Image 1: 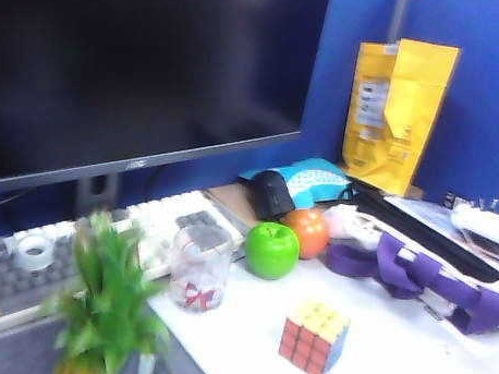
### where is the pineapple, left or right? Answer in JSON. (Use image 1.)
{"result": "left"}

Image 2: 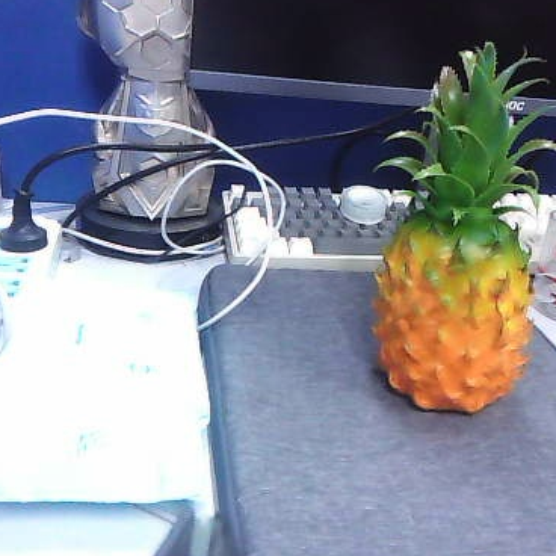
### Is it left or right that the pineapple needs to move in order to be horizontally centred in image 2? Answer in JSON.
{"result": "left"}

